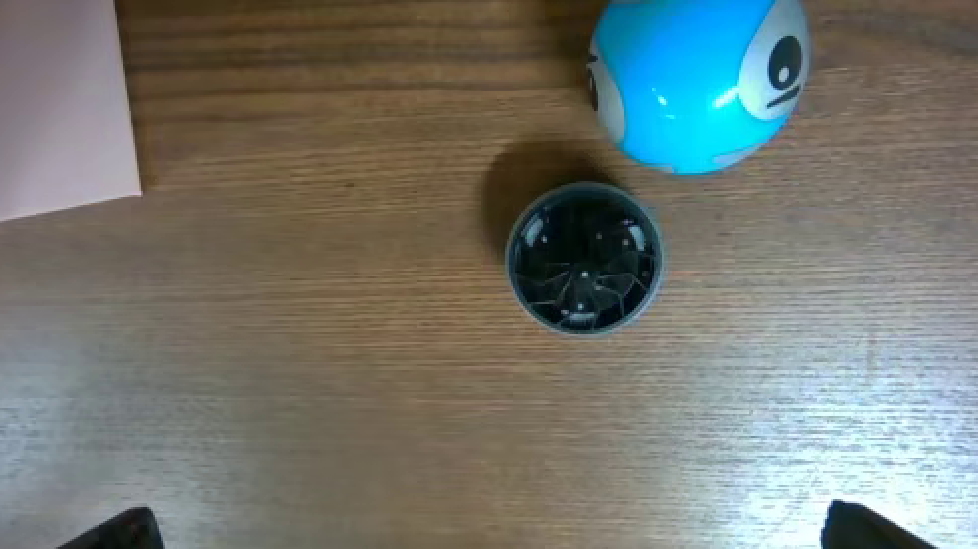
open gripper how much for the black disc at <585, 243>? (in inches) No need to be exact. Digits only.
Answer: 2
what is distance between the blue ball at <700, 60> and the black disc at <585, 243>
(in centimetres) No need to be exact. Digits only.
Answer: 7
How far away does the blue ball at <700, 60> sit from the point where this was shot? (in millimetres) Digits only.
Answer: 163
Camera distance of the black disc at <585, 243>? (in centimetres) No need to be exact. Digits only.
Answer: 21
